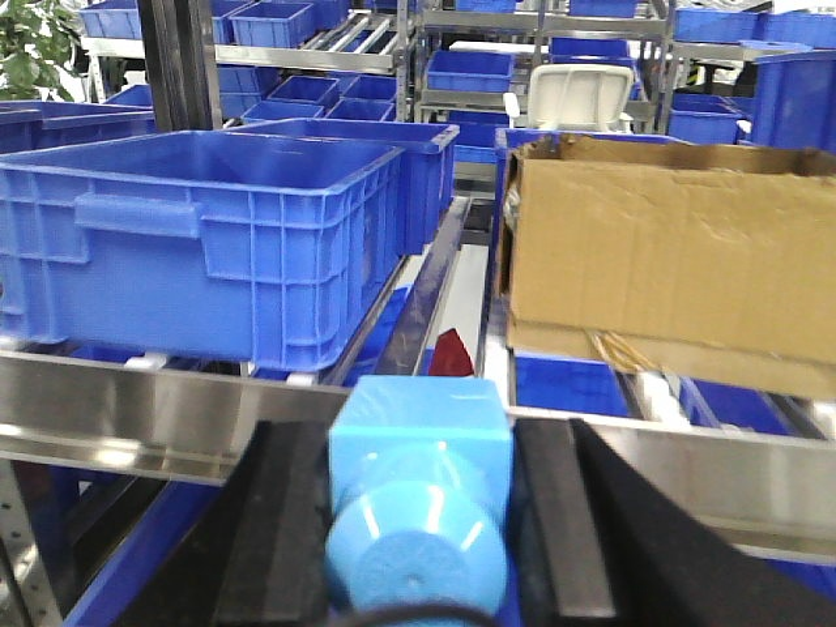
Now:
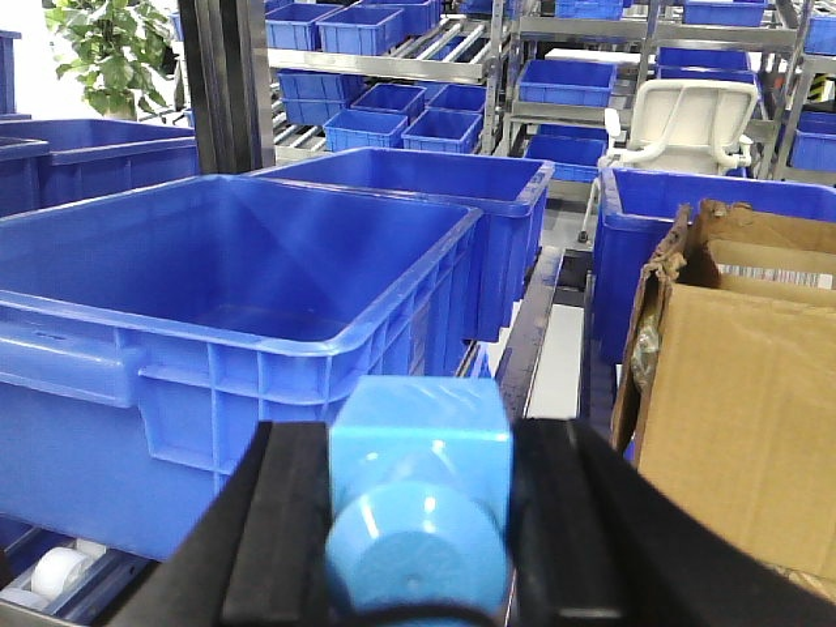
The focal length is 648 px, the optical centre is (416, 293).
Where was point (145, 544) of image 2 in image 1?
[199, 345]
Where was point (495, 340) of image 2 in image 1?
[419, 253]
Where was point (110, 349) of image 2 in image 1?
[183, 203]
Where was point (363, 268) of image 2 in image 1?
hidden
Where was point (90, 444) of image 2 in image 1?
[163, 276]
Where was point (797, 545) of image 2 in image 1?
[607, 314]
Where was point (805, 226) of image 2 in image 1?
[629, 147]
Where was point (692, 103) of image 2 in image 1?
[579, 85]
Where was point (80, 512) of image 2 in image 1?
[153, 328]
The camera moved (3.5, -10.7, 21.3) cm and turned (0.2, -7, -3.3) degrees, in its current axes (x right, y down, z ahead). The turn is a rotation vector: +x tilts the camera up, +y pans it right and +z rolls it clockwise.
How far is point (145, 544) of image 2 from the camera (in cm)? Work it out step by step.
Match in image 1: (199, 345)
Lens distortion: small
Corrected for the turn = (199, 345) rotated by (-0.2, 7, 3.3) degrees = (281, 336)
Parallax in y = 336 - 544 = -208 px
Pixels from centre = 336 - 293 = 43 px
Depth = (focal length * move down - pixels from centre * move ahead) / parallax = (648 * (-10.7) - 43 * 21.3) / (-208) = (-6933.6 - 915.9) / (-208) = -7849.5 / (-208) = 37.7 cm
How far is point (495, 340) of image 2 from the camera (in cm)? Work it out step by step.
Match in image 1: (419, 253)
Lens distortion: small
Corrected for the turn = (419, 253) rotated by (-0.2, 7, 3.3) degrees = (501, 257)
Parallax in y = 257 - 340 = -83 px
Pixels from centre = 257 - 293 = -36 px
Depth = (focal length * move down - pixels from centre * move ahead) / parallax = (648 * (-10.7) - (-36) * 21.3) / (-83) = (-6933.6 - (-766.8)) / (-83) = -6166.8 / (-83) = 74.3 cm
